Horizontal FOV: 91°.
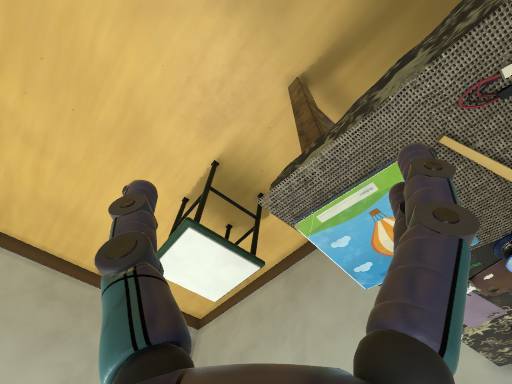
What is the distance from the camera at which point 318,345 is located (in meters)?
1.03

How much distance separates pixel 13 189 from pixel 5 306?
2.063 ft

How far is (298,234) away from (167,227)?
0.74 metres

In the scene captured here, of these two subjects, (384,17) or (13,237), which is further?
(13,237)

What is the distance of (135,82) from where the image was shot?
99.5 centimetres

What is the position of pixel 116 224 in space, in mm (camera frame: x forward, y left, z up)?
(75, 42, -10)

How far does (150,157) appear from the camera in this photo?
1.19 meters

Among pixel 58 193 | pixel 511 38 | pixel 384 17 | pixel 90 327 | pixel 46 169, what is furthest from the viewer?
pixel 90 327

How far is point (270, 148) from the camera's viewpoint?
1.13 metres

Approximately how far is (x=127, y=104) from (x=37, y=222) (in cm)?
101.2

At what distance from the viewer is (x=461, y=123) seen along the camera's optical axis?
0.890 ft

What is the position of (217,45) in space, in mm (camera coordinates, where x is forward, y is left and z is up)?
(907, 138, 525)

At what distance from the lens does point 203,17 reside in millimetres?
861

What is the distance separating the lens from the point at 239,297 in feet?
5.60

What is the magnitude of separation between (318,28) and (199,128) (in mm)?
584

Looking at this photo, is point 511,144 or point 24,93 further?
point 24,93

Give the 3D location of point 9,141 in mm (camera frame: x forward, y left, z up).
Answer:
(1175, 1145, 235)

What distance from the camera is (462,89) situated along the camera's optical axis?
0.824 ft

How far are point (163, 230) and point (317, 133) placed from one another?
1204mm

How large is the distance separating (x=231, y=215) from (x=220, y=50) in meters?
0.78

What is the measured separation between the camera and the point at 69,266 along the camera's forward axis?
1654mm

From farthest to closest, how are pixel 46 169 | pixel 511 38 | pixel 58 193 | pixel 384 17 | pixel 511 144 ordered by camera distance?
pixel 58 193 > pixel 46 169 > pixel 384 17 > pixel 511 144 > pixel 511 38

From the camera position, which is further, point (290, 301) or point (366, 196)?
point (290, 301)
